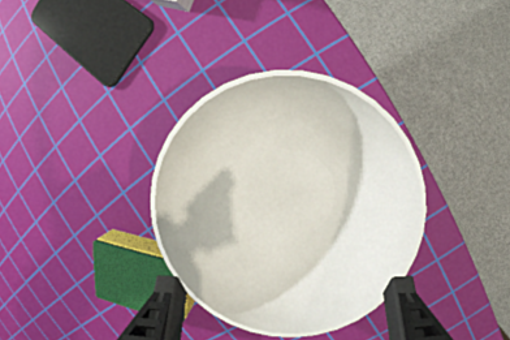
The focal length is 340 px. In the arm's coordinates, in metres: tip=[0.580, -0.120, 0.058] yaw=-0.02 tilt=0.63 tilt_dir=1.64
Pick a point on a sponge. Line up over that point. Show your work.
Sponge: pixel (129, 269)
Going straight down, the gripper lands at: (296, 198)
Offset right in the picture ~ -0.142 m
Offset up in the picture ~ -0.058 m
Picture right, in the arm's axes = (cos(yaw), sin(yaw)) = (cos(-0.02), sin(-0.02)) = (1.000, -0.020)
Picture up, in the arm's axes = (-sin(yaw), cos(yaw)) = (0.020, 1.000)
Move = offset right * picture right + offset up * picture up = -0.142 * (1.000, -0.020) + (-0.058) * (0.020, 1.000) = (-0.143, -0.055) m
Target = tip + move = (0.580, -0.120) + (-0.143, -0.055) = (0.437, -0.175) m
Distance to move = sqrt((-0.143)**2 + (-0.055)**2) = 0.153 m
Lined up already (within 0.02 m)? 0.153 >= 0.02, so no
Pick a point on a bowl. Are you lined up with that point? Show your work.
Bowl: pixel (288, 203)
Going straight down, the gripper lands at: (296, 198)
Offset right in the picture ~ -0.006 m
Offset up in the picture ~ -0.004 m
Picture right, in the arm's axes = (cos(yaw), sin(yaw)) = (cos(-0.02), sin(-0.02)) = (1.000, -0.020)
Picture up, in the arm's axes = (-sin(yaw), cos(yaw)) = (0.020, 1.000)
Move = offset right * picture right + offset up * picture up = -0.006 * (1.000, -0.020) + (-0.004) * (0.020, 1.000) = (-0.006, -0.004) m
Target = tip + move = (0.580, -0.120) + (-0.006, -0.004) = (0.574, -0.124) m
Distance to move = sqrt((-0.006)**2 + (-0.004)**2) = 0.007 m
Lined up (within 0.02 m)? 0.007 < 0.02, so yes
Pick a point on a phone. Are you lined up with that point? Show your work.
Phone: pixel (91, 24)
Going straight down, the gripper lands at: (296, 198)
Offset right in the picture ~ -0.187 m
Offset up in the picture ~ 0.160 m
Picture right, in the arm's axes = (cos(yaw), sin(yaw)) = (cos(-0.02), sin(-0.02)) = (1.000, -0.020)
Picture up, in the arm's axes = (-sin(yaw), cos(yaw)) = (0.020, 1.000)
Move = offset right * picture right + offset up * picture up = -0.187 * (1.000, -0.020) + 0.160 * (0.020, 1.000) = (-0.184, 0.164) m
Target = tip + move = (0.580, -0.120) + (-0.184, 0.164) = (0.396, 0.044) m
Distance to move = sqrt((-0.184)**2 + 0.164**2) = 0.246 m
Lined up (within 0.02 m)? 0.246 >= 0.02, so no
